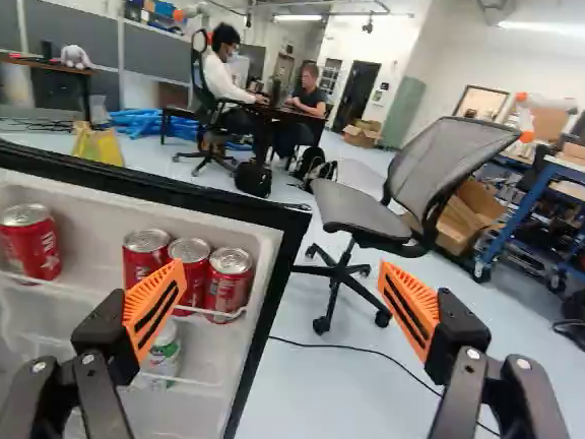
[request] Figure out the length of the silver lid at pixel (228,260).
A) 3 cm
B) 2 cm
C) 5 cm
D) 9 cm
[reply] C) 5 cm
